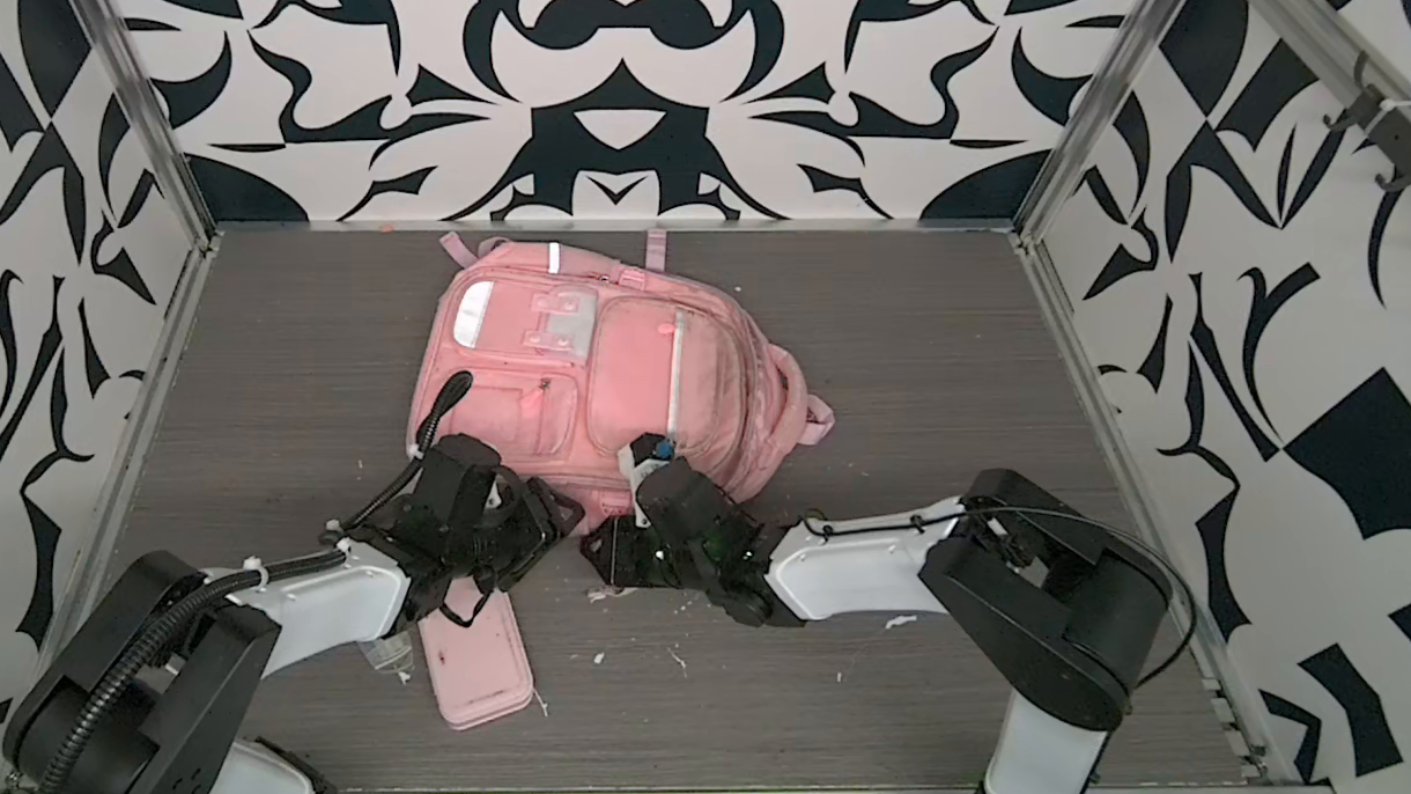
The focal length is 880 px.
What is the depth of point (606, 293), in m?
1.100
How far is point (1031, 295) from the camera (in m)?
1.207
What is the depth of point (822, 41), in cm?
107.2
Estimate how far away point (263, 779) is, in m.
0.590
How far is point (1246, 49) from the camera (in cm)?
89.7
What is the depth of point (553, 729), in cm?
82.1
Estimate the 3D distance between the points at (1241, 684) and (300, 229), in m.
1.251
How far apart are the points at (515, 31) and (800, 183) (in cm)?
45.7
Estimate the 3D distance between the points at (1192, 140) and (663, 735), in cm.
85.3
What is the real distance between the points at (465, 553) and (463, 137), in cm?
60.4
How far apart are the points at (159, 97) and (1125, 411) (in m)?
1.285
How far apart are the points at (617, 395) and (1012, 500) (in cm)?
49.8
